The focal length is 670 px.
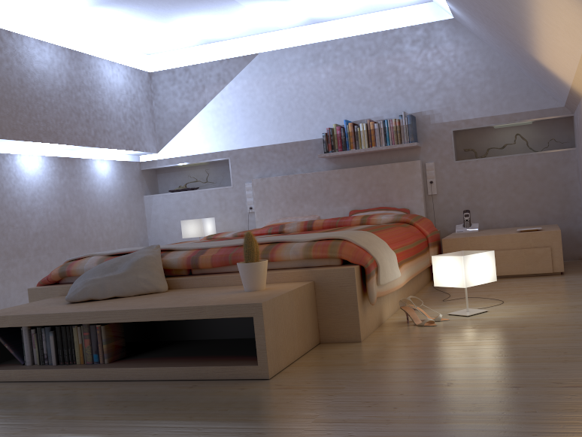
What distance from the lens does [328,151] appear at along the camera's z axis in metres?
6.11

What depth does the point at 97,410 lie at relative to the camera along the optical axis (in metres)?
2.44

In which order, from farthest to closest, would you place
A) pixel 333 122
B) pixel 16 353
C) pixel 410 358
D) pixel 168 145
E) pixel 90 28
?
pixel 168 145, pixel 333 122, pixel 90 28, pixel 16 353, pixel 410 358

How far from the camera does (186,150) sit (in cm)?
685

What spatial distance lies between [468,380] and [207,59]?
511 centimetres

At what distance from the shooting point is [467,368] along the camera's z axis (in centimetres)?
247

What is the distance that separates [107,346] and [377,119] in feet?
12.6

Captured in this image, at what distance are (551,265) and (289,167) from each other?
2.68 m

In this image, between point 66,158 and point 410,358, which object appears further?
point 66,158

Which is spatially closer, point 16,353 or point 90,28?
point 16,353

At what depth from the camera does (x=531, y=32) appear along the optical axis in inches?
152

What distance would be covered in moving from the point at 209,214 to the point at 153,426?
4692mm

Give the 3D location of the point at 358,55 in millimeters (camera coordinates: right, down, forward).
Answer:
(624, -1508, 6175)

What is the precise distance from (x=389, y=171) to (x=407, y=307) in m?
2.67

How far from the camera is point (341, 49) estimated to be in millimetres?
6232

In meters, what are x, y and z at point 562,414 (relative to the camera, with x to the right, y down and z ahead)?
(0.78, 0.56, 1.87)

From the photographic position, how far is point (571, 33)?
315 centimetres

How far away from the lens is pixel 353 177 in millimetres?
6137

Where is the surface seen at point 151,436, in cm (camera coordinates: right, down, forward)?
(-43, 67, 207)

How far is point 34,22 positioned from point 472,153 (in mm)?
3911

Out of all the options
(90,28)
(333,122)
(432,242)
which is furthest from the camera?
(333,122)

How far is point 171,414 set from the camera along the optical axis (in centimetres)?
229

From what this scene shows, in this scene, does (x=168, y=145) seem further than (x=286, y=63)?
Yes
